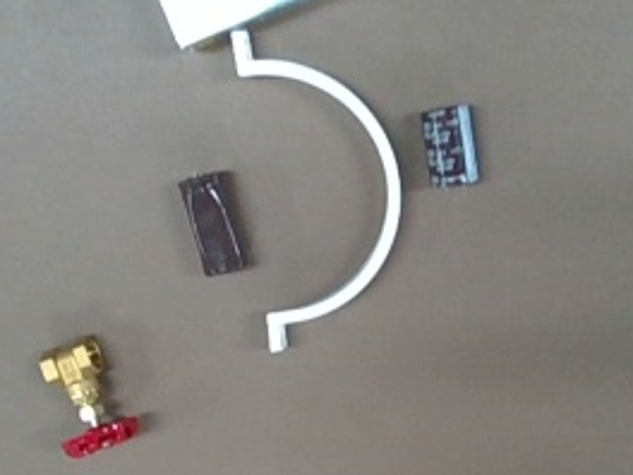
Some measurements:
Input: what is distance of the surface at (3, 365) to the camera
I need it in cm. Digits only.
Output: 63.0
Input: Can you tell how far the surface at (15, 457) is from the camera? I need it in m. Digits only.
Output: 0.640
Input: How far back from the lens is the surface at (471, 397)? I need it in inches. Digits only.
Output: 24.3
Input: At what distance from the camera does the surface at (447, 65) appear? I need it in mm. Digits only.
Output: 586
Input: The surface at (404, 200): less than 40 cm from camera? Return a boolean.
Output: false
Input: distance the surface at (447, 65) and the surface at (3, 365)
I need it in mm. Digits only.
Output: 354
